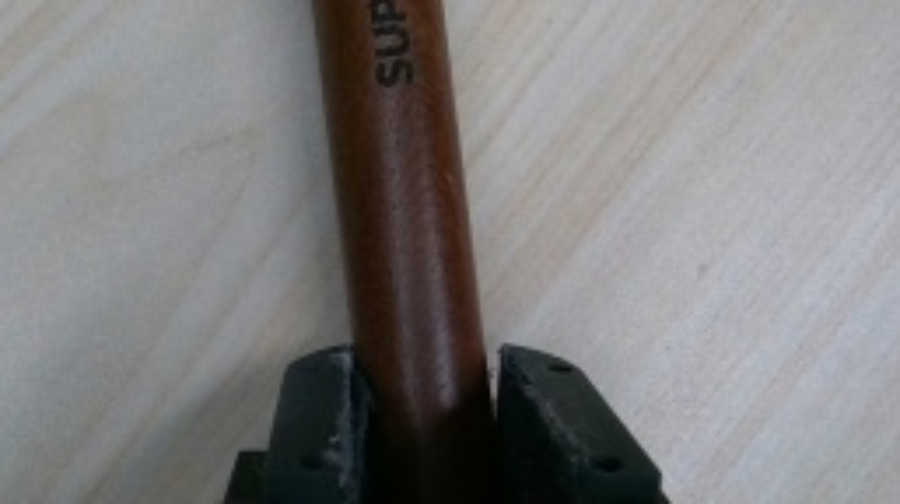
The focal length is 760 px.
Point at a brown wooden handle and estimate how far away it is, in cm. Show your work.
Location: (407, 208)
Edge pixels: (350, 287), (475, 272)
Size in the image = √((475 − 350)² + (287 − 272)²) = 126 px
Actual size ≈ 1.5 cm
Distance = focal length × actual size / size in the image = 760 × 1.5 / 126 = 9.0 cm
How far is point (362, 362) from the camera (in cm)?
9.1
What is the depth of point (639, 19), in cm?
11.7
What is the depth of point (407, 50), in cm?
8.8
